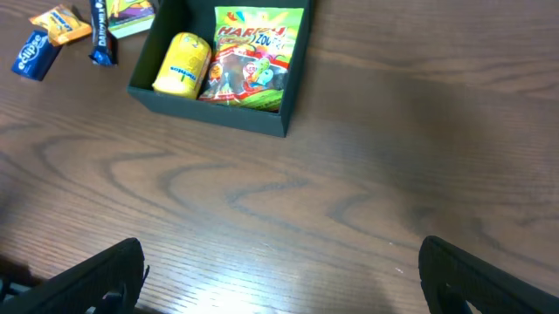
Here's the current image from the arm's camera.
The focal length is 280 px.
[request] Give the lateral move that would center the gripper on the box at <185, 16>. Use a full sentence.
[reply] In the left-right direction, the box at <185, 16> is displaced from the claw by 5.7 in to the left.
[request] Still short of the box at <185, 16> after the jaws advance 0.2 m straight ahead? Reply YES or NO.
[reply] YES
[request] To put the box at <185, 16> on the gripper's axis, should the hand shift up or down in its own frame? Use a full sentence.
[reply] For pointing at the box at <185, 16>, the required vertical shift in the tool frame is up.
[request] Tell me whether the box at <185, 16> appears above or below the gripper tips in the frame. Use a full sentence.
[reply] In the frame, the box at <185, 16> is above the gripper tips.
